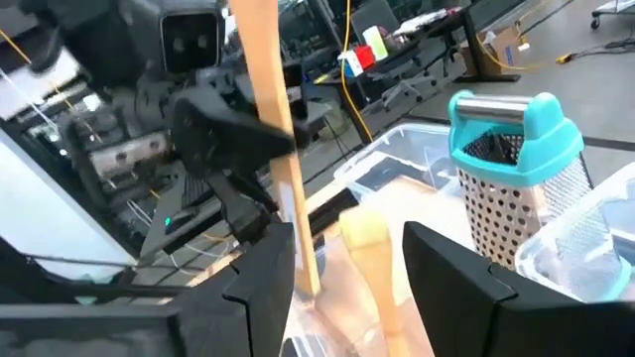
How much more must the gripper move forward for its fingers to be level with the grater at x=516, y=178? No need to be exact.
18 centimetres
Teleop check — nudging the hand 4 centimetres forward, would it still be short of the spatula handle at x=288, y=180?
yes
Estimate how far the grater at x=516, y=178 sits to the left or right of the gripper tips. No need to be exact.
right 17 centimetres
Where's the spatula handle at x=288, y=180 relative to the claw, left or right?
left
